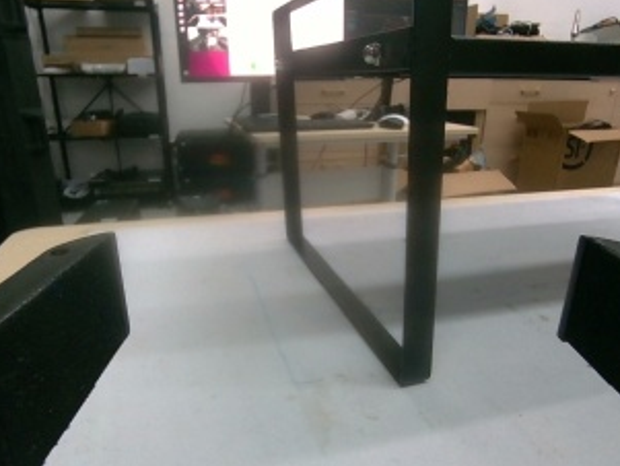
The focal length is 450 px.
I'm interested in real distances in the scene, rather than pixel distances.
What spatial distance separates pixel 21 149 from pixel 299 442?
7.193 ft

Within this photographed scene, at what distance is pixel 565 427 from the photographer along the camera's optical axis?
189 millimetres

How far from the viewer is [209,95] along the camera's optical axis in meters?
2.97

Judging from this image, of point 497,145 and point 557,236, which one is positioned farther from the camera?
point 497,145

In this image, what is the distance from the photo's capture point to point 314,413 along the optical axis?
19.4 centimetres

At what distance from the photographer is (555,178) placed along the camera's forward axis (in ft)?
8.39

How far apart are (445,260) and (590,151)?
249.1 cm

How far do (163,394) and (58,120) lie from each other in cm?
316.2

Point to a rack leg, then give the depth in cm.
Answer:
(417, 192), 18.0 cm

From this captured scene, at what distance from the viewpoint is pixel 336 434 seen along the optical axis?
18.3 cm

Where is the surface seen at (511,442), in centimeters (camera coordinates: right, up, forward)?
(8.1, -8.4, 18.1)

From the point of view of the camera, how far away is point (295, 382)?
0.700 feet

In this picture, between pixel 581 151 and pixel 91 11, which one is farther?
pixel 91 11

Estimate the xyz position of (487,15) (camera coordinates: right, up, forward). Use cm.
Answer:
(112.7, 138.6, 287.1)

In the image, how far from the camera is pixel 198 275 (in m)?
0.32

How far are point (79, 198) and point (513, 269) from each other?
2891mm

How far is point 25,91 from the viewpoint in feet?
6.40

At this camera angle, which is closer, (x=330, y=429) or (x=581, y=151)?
(x=330, y=429)
